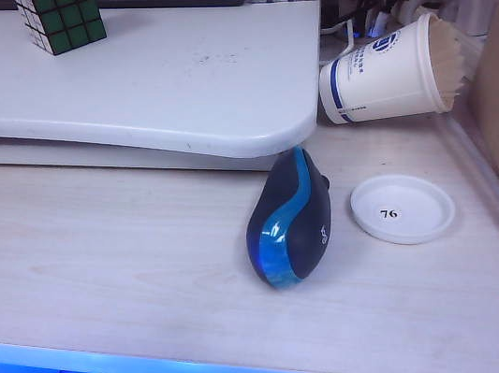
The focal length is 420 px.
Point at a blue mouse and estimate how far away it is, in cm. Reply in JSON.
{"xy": [292, 222], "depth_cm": 23.4}
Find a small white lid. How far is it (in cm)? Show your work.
Location: (403, 208)
Edges: (351, 209), (455, 209)
Apparent size = 455 − 351 = 104 px
Physical size ≈ 7.0 cm
Depth = focal length × physical size ÷ apparent size = 420 × 7.0 ÷ 104 = 28.3 cm
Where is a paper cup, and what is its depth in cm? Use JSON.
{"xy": [388, 66], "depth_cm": 32.5}
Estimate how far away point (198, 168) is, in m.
0.35
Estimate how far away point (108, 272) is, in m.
0.29
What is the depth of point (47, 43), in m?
0.40
